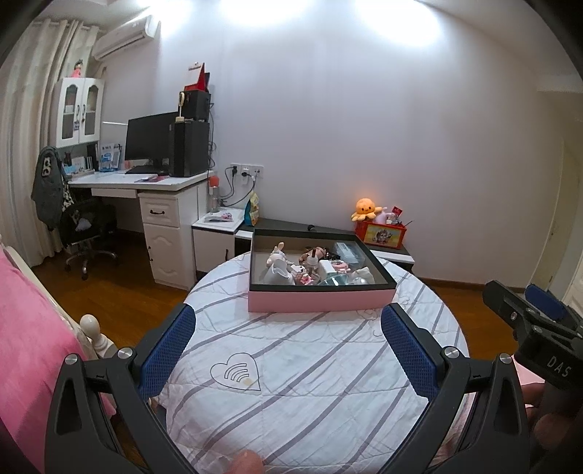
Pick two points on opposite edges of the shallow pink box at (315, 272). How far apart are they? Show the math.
Real span ≈ 30.4 cm
Edges: (250, 270), (391, 276)
Span in pixels = √((391 - 250)² + (276 - 270)²) = 141 px
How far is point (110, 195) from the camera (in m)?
1.168
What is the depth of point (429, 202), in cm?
149.4
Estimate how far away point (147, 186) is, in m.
1.125
